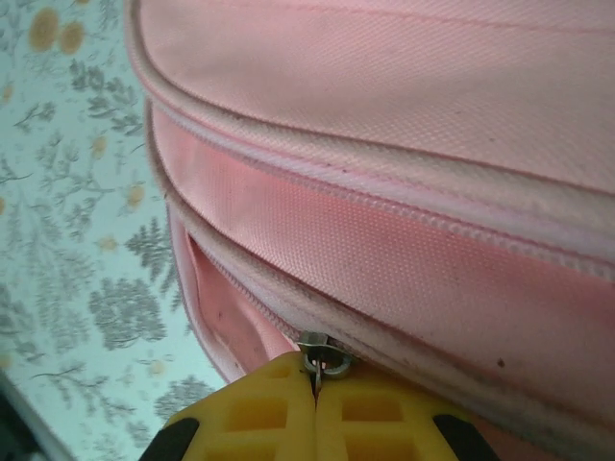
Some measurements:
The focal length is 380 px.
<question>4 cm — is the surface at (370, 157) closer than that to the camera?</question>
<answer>no</answer>
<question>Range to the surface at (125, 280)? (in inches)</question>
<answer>10.6 in from the camera.</answer>
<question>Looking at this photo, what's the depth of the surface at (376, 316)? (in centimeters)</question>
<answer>7.8 cm or so.</answer>
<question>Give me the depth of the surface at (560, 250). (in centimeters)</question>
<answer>I'd estimate 6.4 cm.</answer>
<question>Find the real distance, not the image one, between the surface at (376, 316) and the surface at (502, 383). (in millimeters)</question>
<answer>approx 26 mm</answer>
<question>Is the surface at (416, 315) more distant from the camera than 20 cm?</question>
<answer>no</answer>
